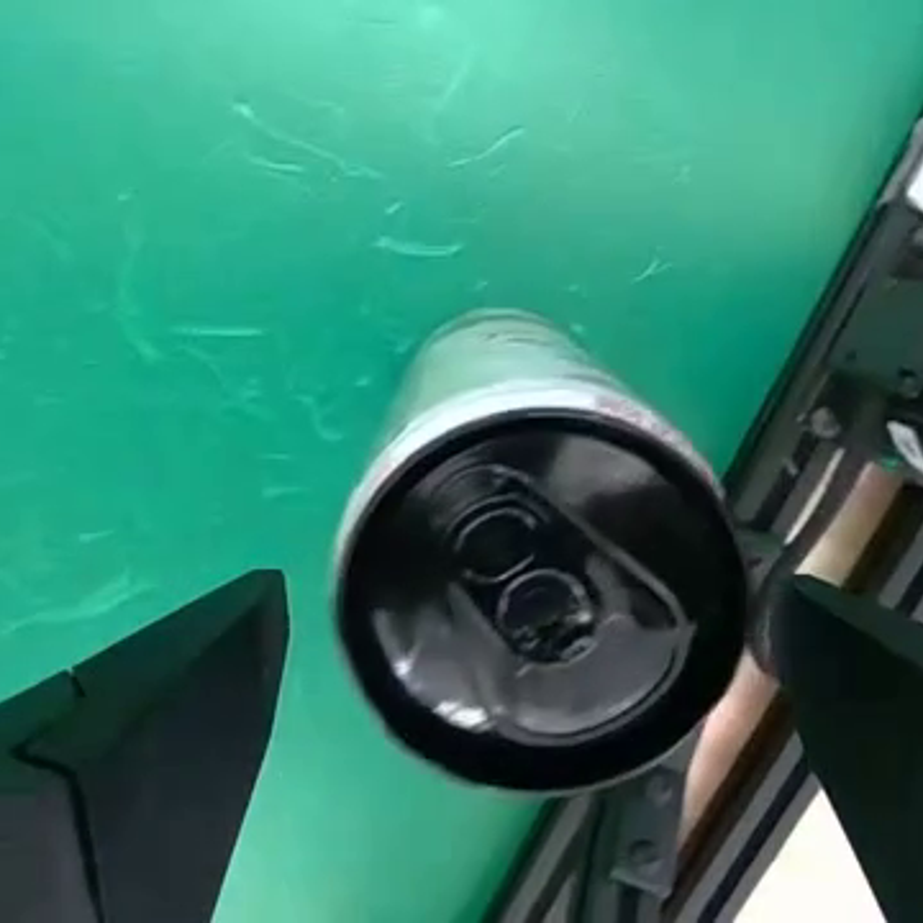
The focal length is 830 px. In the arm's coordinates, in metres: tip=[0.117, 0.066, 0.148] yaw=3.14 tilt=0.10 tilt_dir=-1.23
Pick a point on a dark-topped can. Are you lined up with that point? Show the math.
Dark-topped can: at (537, 616)
Going straight down, the gripper lands at: (537, 606)
Gap right in the image: about -0.001 m
Gap up in the image: about 0.005 m
Image right, in the arm's axes = (cos(yaw), sin(yaw)) = (cos(3.14), sin(3.14)) = (-1.000, 0.002)
Image up, in the arm's axes = (-sin(yaw), cos(yaw)) = (-0.002, -1.000)
Move = gap right * image right + gap up * image up = -0.001 * (-1.000, 0.002) + 0.005 * (-0.002, -1.000) = (0.001, -0.005) m
New position = tip + move = (0.117, 0.066) + (0.001, -0.005) = (0.118, 0.061) m
Distance to move = sqrt(0.001^2 + (-0.005)^2) = 0.005 m
Lined up (within 0.02 m)? 0.005 < 0.02, so yes
